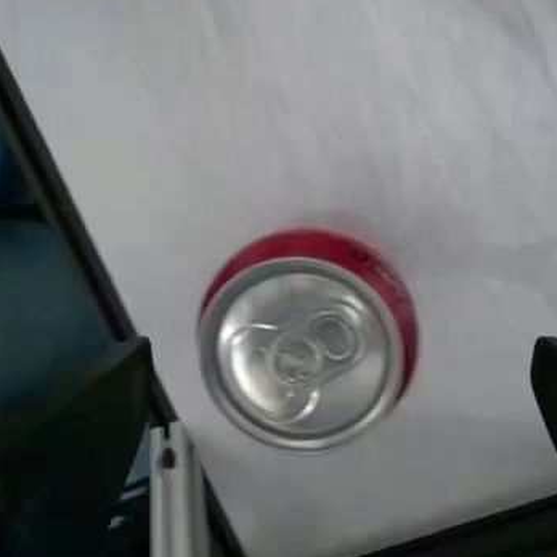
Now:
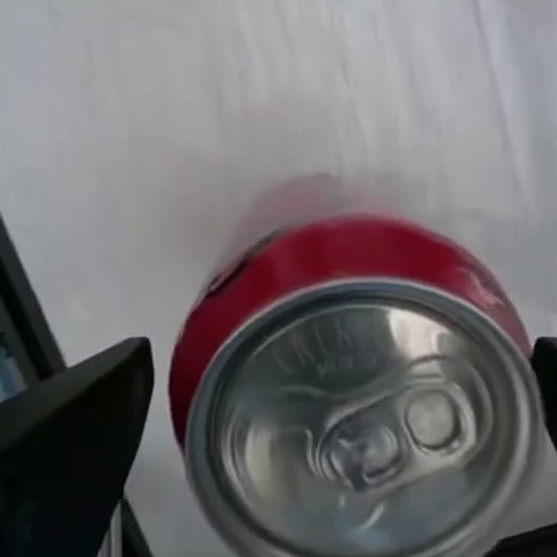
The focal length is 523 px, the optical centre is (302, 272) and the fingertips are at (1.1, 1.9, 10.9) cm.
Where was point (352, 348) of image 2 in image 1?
[293, 298]
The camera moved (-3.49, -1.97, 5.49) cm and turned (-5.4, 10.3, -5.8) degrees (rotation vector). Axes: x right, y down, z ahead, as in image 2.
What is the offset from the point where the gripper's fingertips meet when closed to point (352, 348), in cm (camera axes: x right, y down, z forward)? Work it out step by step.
Same point in image 1: (293, 298)
Lens distortion: small
Without the rotation = (293, 298) rotated by (5.4, -10.3, 5.8) degrees = (198, 243)
Shift in x = 198 - 352 = -154 px
Pixels from centre = 198 - 302 = -104 px
Depth = (focal length · move right - pixels from centre · move ahead) / shift = (523 · (-3.49) - (-104) · 5.49) / (-154) = (-1825.27 - (-570.96)) / (-154) = -1254.31 / (-154) = 8.1 cm
Right of the camera = (x - centre x) · depth / focal length = (352 - 302) · 8.1 / 523 = 0.8 cm
Down from the camera = (y - centre y) · depth / focal length = (348 - 272) · 8.1 / 523 = 1.2 cm
From the fingertips = (right, down, depth) - fingertips = (0.8, 1.2, 8.1) - (1.1, 1.9, 10.9) = (-0.3, -0.7, -2.8) cm
Between the fingers? maybe
